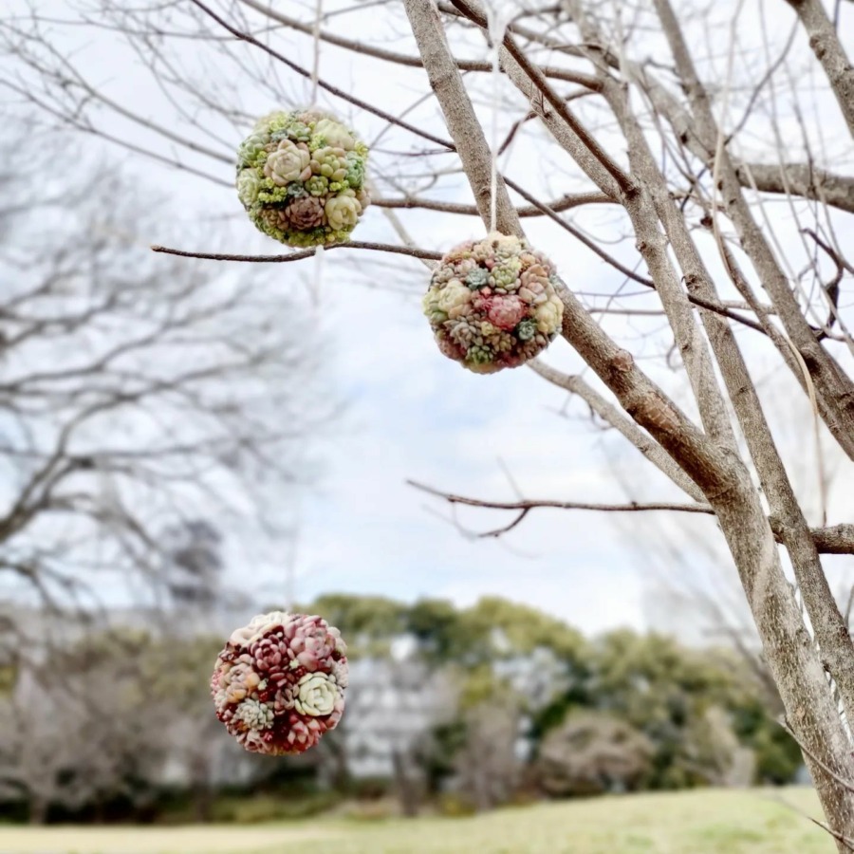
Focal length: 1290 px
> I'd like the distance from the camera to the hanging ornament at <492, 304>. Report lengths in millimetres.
It's 1054 millimetres away.
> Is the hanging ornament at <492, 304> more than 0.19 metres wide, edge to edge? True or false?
False
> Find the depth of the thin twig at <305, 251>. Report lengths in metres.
Somewhere near 1.230 metres.
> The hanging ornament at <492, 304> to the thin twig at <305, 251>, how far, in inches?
Just about 10.0 inches.
